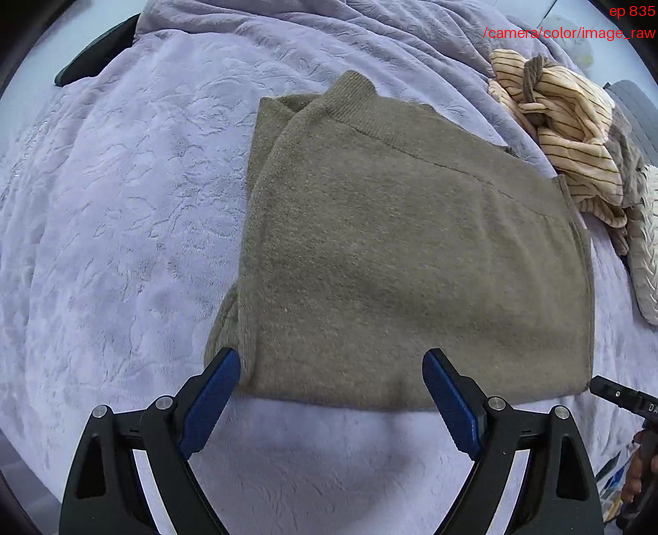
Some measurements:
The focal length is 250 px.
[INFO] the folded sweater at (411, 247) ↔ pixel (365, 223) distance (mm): 35
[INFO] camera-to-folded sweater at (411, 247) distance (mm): 164
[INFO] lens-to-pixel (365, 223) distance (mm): 162
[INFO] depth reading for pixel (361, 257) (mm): 155
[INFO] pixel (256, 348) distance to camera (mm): 137
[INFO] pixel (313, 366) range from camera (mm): 139
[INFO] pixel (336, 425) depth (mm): 138
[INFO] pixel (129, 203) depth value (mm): 155
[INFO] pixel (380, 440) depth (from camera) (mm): 138
